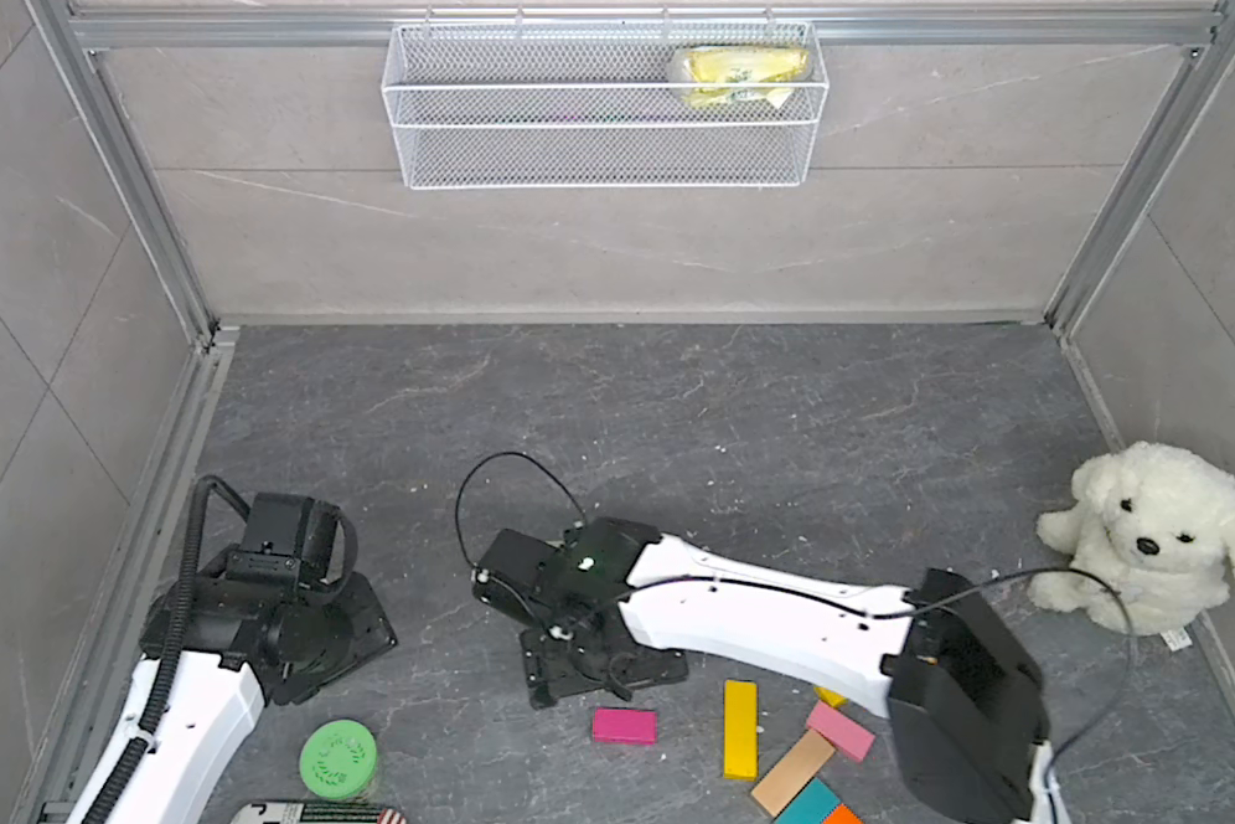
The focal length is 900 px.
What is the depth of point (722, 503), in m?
1.048
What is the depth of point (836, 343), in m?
1.213
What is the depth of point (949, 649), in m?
0.555
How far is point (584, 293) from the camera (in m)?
1.246
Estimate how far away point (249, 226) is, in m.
1.164
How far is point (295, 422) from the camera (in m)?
1.128
